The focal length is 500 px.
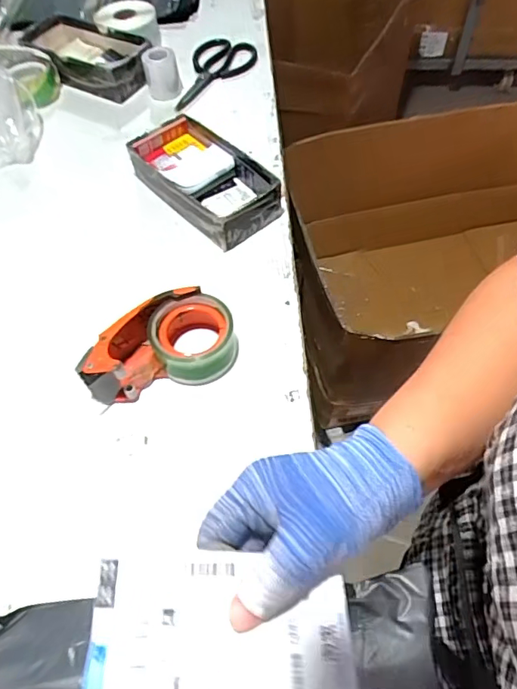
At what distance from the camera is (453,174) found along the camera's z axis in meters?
1.275

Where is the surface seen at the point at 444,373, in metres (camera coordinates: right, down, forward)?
(0.118, 0.019, 0.317)

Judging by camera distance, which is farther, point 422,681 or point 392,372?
point 392,372

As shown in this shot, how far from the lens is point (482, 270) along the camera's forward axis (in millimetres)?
1479

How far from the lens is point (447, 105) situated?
6.786 feet

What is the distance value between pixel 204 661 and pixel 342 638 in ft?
0.231

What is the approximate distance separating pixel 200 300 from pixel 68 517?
0.253 meters

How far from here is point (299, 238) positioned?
952mm

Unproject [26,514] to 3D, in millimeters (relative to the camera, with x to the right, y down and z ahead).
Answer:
(-225, 165, 484)

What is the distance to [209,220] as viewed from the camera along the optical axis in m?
0.610

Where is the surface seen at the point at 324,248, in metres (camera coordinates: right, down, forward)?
(0.181, -0.261, 1.365)

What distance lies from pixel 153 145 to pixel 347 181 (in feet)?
2.159

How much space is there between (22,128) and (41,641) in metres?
0.693

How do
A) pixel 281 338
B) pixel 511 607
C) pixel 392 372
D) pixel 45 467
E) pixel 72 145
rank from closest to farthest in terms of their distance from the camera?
pixel 511 607, pixel 45 467, pixel 281 338, pixel 72 145, pixel 392 372

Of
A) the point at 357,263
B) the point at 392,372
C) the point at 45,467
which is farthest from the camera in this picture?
the point at 357,263

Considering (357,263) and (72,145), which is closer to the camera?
(72,145)

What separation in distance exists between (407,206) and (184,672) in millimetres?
1292

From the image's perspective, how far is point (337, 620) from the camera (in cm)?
25.9

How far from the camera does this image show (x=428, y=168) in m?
1.249

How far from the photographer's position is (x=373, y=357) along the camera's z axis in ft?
2.898

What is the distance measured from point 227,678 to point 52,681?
17.7 cm

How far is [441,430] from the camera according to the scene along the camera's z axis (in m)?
0.288

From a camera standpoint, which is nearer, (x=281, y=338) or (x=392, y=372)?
(x=281, y=338)
